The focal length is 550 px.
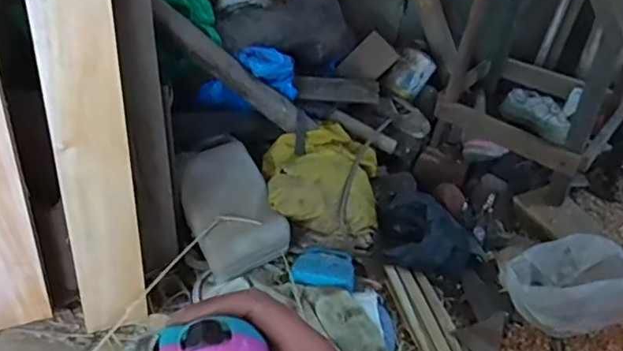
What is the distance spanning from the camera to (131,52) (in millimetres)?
915

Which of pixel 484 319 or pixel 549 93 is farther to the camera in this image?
pixel 549 93

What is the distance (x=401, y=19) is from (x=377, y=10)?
0.078 meters

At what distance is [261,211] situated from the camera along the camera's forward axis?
109.9cm

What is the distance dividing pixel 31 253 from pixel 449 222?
33.08 inches

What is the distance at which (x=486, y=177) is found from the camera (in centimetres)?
144.6

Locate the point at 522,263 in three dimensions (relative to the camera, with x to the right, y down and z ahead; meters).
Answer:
(0.414, 0.172, 1.076)

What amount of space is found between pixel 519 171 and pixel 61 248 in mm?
1107

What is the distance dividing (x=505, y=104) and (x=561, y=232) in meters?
0.502

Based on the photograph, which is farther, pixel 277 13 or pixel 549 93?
pixel 549 93

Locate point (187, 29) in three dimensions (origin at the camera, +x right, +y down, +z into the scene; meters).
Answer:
(-0.244, -0.287, 1.077)

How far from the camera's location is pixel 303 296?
1058 mm

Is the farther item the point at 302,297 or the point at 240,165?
the point at 240,165

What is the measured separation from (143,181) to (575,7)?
1233mm

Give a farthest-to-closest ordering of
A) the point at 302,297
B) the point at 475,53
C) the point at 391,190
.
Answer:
1. the point at 475,53
2. the point at 391,190
3. the point at 302,297

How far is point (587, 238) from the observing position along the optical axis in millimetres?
1111

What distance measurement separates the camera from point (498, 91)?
1.711 m

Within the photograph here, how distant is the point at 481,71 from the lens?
1610mm

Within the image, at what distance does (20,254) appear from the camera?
36.96 inches

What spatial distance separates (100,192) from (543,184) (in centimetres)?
106.5

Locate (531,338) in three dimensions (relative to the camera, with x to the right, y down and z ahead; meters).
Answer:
(0.444, 0.329, 1.102)

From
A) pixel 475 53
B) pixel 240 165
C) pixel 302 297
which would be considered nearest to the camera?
pixel 302 297

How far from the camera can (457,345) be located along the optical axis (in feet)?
3.456
